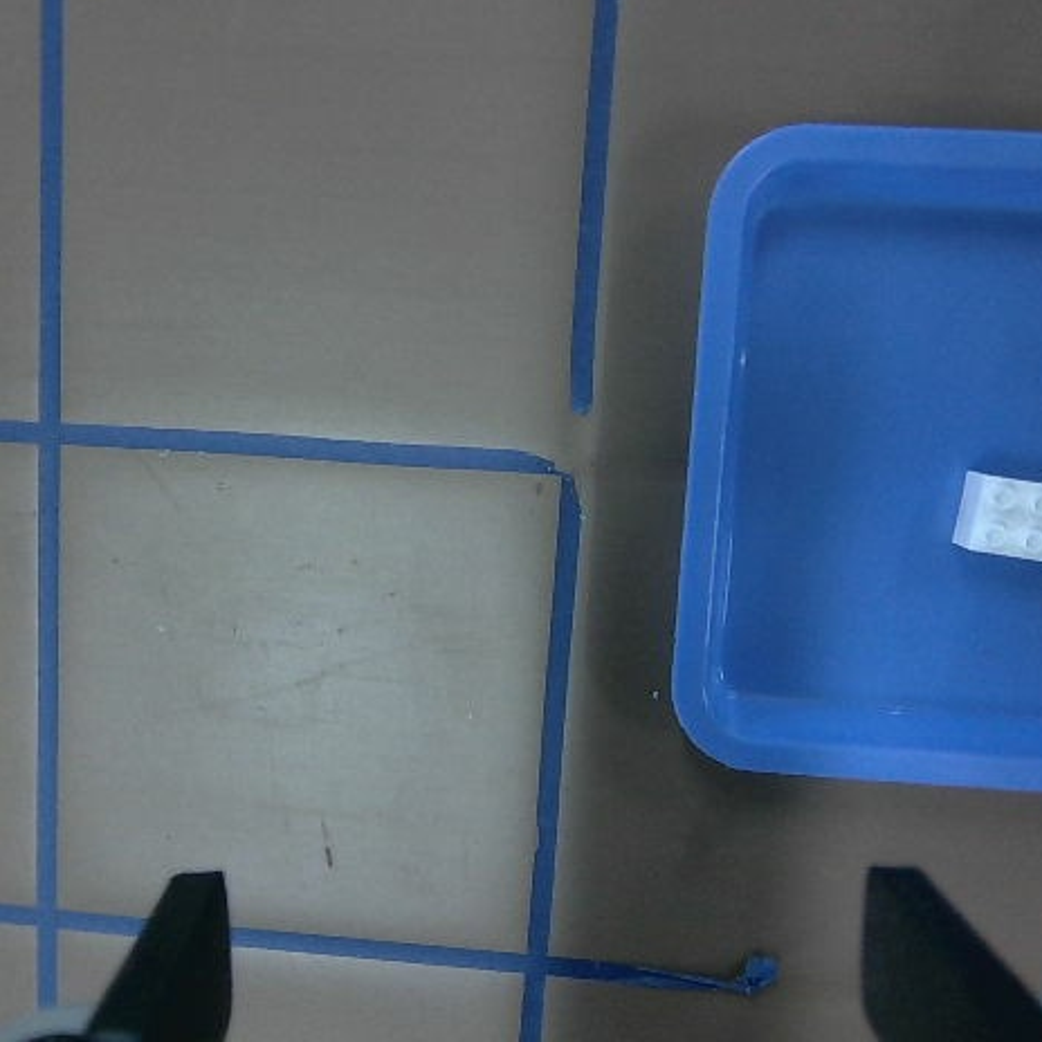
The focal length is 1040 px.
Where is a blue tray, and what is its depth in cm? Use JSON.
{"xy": [937, 306], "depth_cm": 44.3}
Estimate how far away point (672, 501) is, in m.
0.463
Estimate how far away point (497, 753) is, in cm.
48.4
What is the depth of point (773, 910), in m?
0.485
